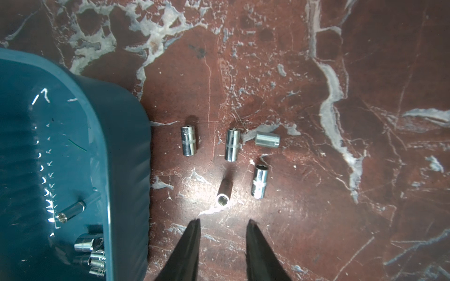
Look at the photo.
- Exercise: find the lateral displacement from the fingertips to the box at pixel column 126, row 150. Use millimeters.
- 67 millimeters to the left
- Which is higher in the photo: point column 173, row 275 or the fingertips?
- the fingertips
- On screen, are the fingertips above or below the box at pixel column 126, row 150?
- below
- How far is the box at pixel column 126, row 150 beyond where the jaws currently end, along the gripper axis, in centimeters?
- 3.3 centimeters
